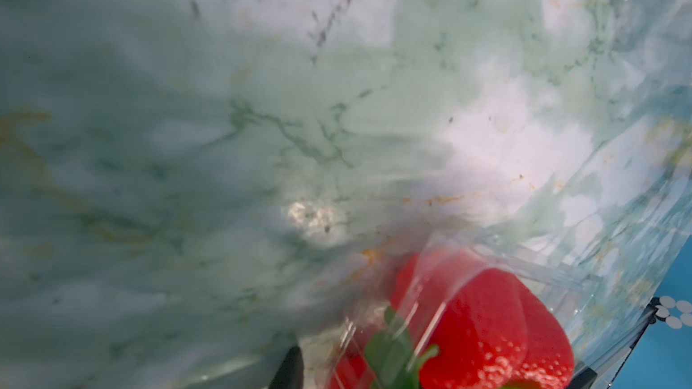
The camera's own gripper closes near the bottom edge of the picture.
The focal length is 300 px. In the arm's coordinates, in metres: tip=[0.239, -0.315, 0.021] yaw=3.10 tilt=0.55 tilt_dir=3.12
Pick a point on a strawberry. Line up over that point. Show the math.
Strawberry: at (543, 374)
Where the gripper would land: (338, 363)
Error right in the picture ≈ 0.064 m
Error up in the picture ≈ -0.012 m
Picture right, in the arm's axes = (cos(yaw), sin(yaw)) = (cos(3.10), sin(3.10)) = (-0.999, 0.042)
Picture up, in the arm's axes = (-sin(yaw), cos(yaw)) = (-0.042, -0.999)
Move = error right · picture right + error up · picture up = 0.064 · (-0.999, 0.042) + (-0.012) · (-0.042, -0.999) = (-0.063, 0.015) m
Goal = tip + move = (0.239, -0.315) + (-0.063, 0.015) = (0.176, -0.300) m
Distance to move = √((-0.063)² + 0.015²) = 0.065 m
Lined up already (within 0.02 m)? 0.065 ≥ 0.02, so no
